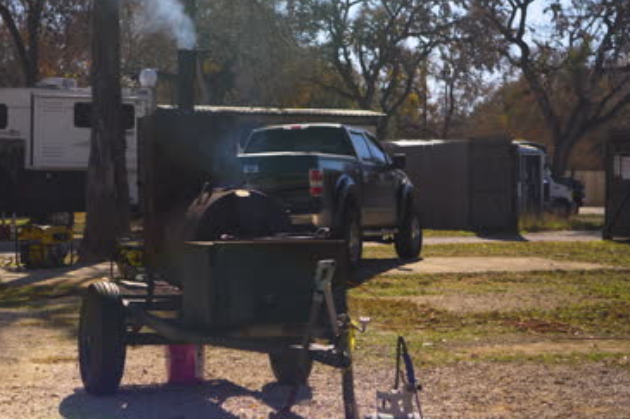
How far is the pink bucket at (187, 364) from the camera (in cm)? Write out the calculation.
Edge pixels: (185, 344), (185, 384)
True span ~ 27.4 cm
Apparent span = 384 - 344 = 40 px
Focal length ~ 1140 px
Distance = focal length * true span / apparent span = 1140 * 27.4 / 40 = 780.9 cm
